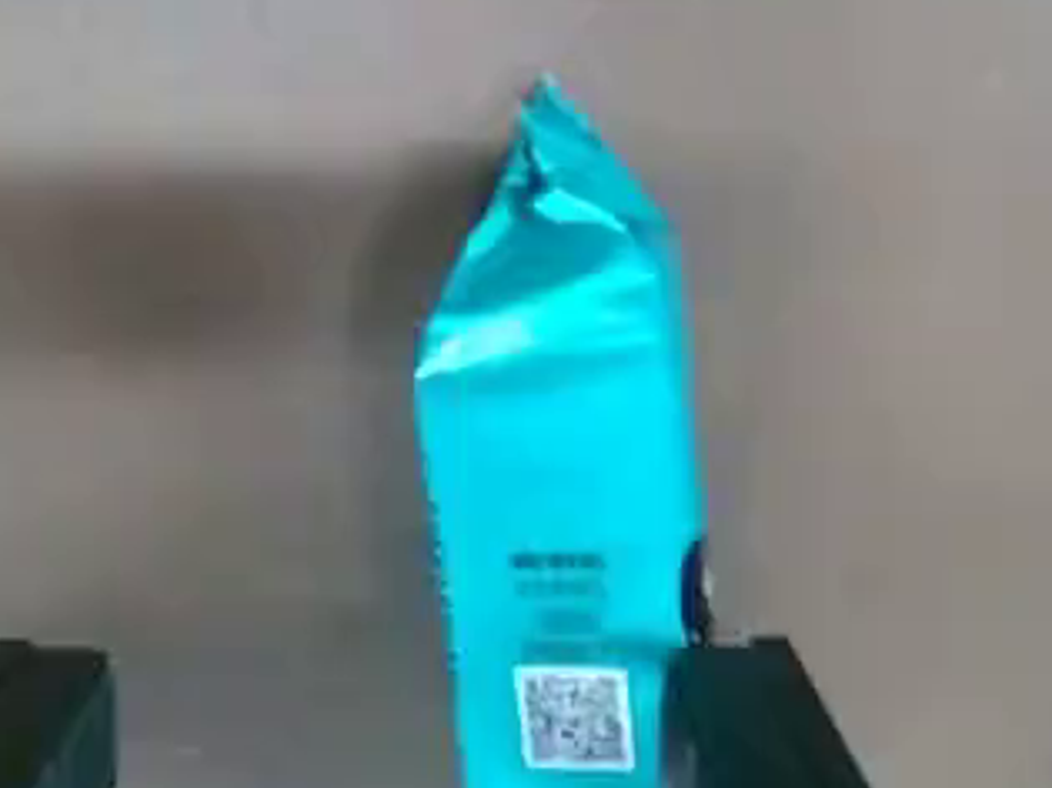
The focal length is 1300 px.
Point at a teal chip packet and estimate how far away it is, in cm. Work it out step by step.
Position in the image: (552, 362)
Edges: (440, 571), (703, 548)
Span in the image = √((703 - 440)² + (571 - 548)²) = 264 px
Actual span ≈ 3.6 cm
Distance from the camera = focal length · actual span / span in the image = 1300 · 3.6 / 264 = 17.7 cm
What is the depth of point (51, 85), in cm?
18.6
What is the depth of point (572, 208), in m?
0.164
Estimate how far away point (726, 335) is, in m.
0.218
